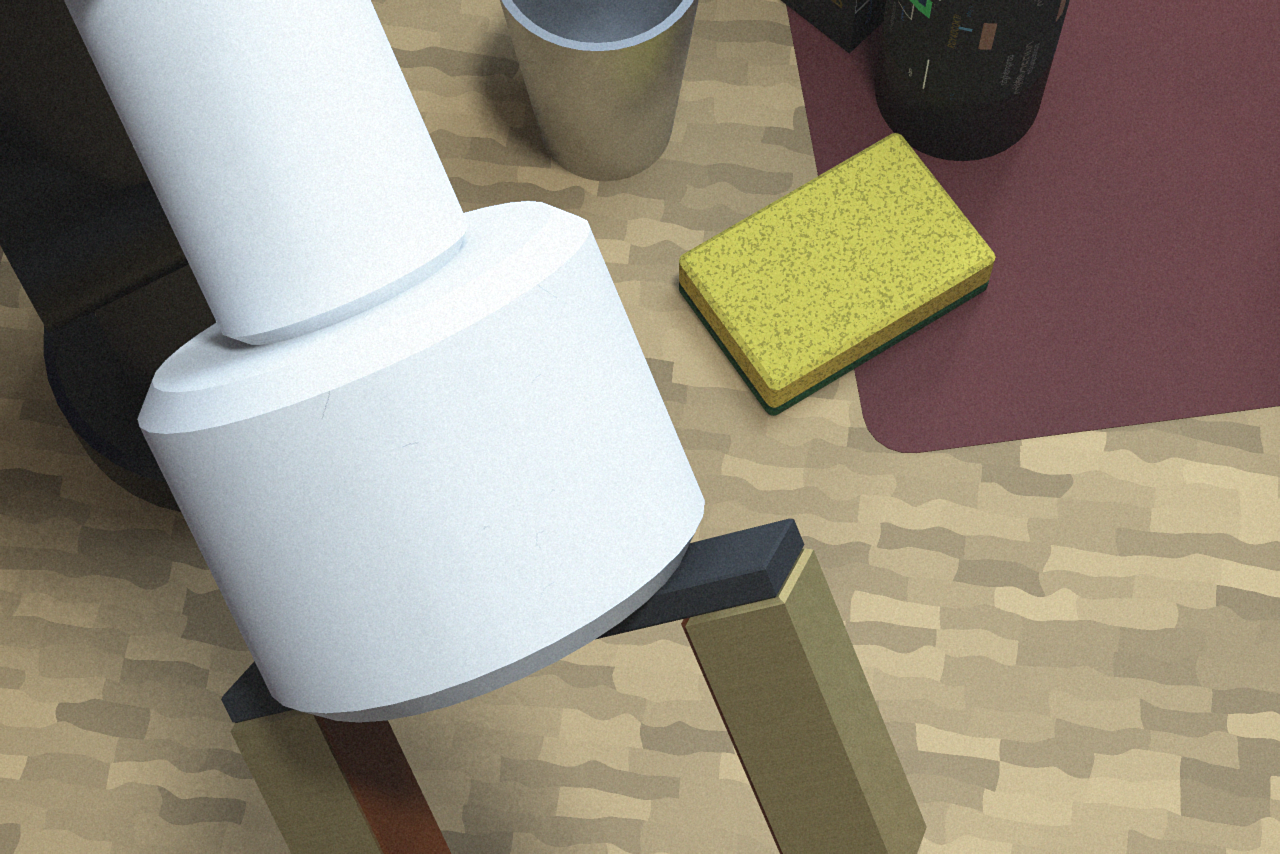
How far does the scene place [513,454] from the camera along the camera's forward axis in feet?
1.23

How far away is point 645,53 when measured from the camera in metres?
0.75

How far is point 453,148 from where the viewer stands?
0.85m

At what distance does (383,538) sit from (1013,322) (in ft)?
1.57

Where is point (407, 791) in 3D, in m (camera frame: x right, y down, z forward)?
(-0.044, 0.069, 0.450)

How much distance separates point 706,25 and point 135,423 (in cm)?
25.7

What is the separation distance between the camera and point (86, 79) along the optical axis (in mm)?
565

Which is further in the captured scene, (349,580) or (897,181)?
(897,181)

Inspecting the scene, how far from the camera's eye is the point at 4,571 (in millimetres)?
786

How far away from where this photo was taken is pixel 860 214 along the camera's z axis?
807 mm

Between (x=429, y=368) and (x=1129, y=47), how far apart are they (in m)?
0.55

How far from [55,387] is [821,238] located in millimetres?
259

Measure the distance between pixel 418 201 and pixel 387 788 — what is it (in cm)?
12.0

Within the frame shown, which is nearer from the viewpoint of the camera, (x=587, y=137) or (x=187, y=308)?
(x=187, y=308)

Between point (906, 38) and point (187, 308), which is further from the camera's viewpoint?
point (906, 38)

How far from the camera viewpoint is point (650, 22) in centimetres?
82.3

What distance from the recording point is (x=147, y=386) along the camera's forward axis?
0.76 meters

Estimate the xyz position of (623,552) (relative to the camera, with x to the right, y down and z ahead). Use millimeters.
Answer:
(-3, 20, 386)

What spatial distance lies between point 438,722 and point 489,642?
0.39m

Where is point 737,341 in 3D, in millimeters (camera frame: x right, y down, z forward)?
(32, -28, 790)

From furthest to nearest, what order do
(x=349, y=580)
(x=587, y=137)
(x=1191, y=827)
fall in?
(x=587, y=137) → (x=1191, y=827) → (x=349, y=580)

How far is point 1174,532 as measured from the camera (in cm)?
78.7

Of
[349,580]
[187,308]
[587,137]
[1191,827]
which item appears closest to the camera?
[349,580]
